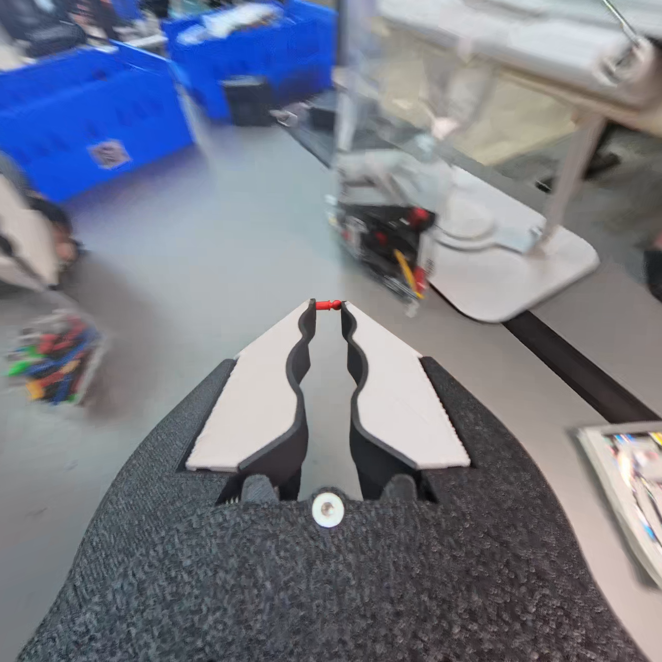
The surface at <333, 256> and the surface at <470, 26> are 189 millimeters apart.
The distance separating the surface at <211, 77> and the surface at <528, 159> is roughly 1863 millimeters.
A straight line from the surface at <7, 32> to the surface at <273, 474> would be 3504 millimeters long.
